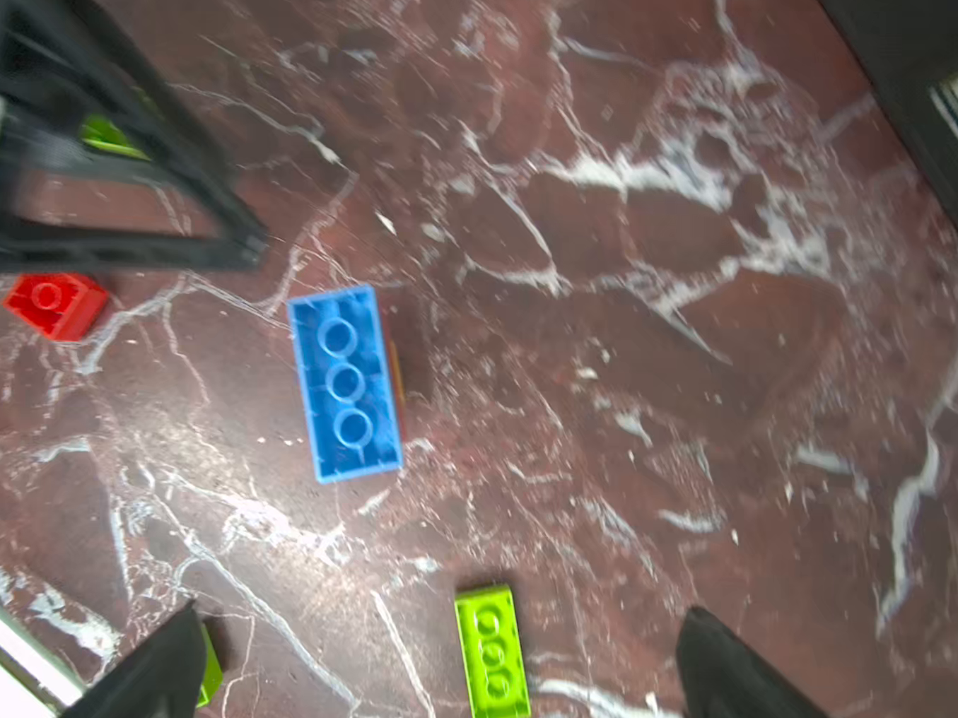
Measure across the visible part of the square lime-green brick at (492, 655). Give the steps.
Real size ~ 3.2 cm
Endpoints: (463, 660), (521, 652)
Size in pixels = sqrt((521 - 463)**2 + (660 - 652)**2) = 59 px
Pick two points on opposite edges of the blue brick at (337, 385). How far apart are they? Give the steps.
Real size ~ 3.5 cm
Endpoints: (302, 391), (392, 376)
Size in pixels = sqrt((392 - 302)**2 + (391 - 376)**2) = 91 px
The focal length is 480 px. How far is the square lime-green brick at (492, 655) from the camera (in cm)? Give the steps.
Depth = focal length * real size / size in pixels = 480 * 3.2 / 59 = 26.0 cm
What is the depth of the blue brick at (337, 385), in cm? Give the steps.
Depth = focal length * real size / size in pixels = 480 * 3.5 / 91 = 18.5 cm
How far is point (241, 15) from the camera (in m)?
0.280
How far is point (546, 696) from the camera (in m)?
0.275
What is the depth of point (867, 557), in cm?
28.1
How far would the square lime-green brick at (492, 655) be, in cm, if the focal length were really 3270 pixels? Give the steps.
Depth = focal length * real size / size in pixels = 3270 * 3.2 / 59 = 177.4 cm
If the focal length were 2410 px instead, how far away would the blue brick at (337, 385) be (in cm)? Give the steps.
Depth = focal length * real size / size in pixels = 2410 * 3.5 / 91 = 92.7 cm
